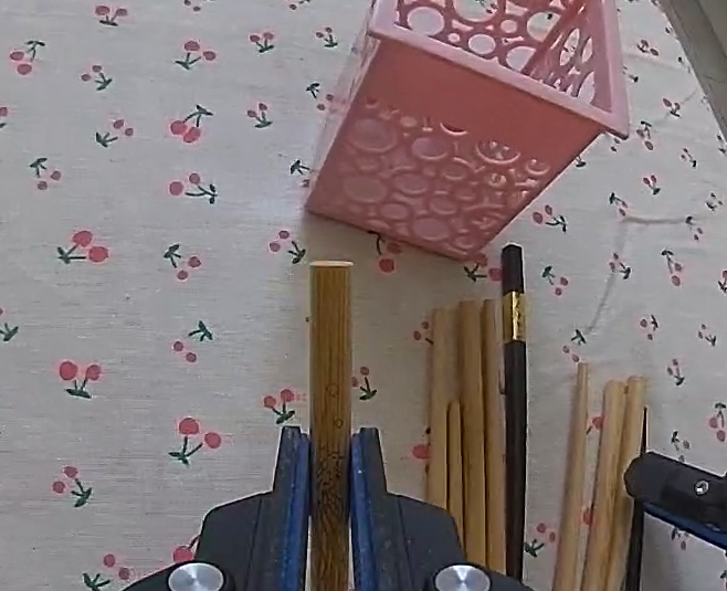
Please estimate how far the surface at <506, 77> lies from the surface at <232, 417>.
About 5.3 inches
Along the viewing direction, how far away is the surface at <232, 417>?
About 8.6 inches
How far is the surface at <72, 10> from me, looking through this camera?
About 9.9 inches
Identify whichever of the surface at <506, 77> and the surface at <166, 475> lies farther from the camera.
The surface at <166, 475>
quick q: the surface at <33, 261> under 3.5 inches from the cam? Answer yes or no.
No
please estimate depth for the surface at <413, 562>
About 3.2 inches
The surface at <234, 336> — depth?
About 9.0 inches
